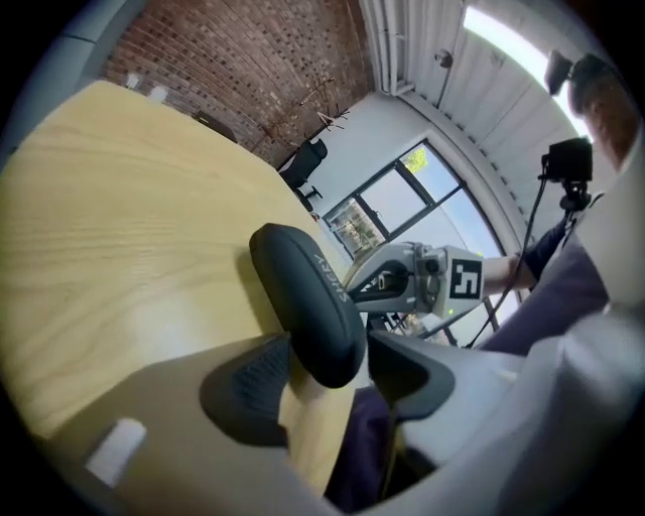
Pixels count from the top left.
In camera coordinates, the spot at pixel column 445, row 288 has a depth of 15.5 cm.
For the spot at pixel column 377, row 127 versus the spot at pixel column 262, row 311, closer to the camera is the spot at pixel column 262, row 311.
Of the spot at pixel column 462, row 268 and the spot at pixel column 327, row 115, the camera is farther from the spot at pixel column 327, row 115.
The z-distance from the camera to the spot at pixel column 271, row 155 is 190.5 cm.
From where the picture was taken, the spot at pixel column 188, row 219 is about 11.4 cm away.
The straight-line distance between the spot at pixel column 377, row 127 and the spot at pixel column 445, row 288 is 253.2 cm.
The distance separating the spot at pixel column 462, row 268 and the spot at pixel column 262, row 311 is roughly 23.4 cm.
